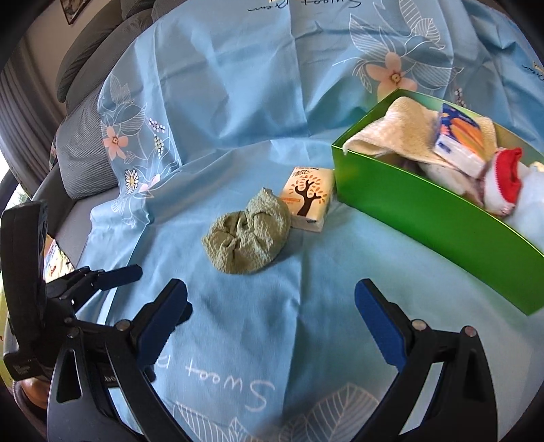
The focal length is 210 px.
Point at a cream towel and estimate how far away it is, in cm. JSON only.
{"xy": [391, 131], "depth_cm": 13.7}
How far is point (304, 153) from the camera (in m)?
0.281
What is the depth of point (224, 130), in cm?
34.2
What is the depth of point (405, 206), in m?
0.148
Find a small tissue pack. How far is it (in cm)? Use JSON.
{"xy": [307, 199], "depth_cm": 20.5}
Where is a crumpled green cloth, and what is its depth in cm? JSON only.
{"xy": [248, 233], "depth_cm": 19.9}
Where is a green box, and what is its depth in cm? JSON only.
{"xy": [425, 207], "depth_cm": 13.0}
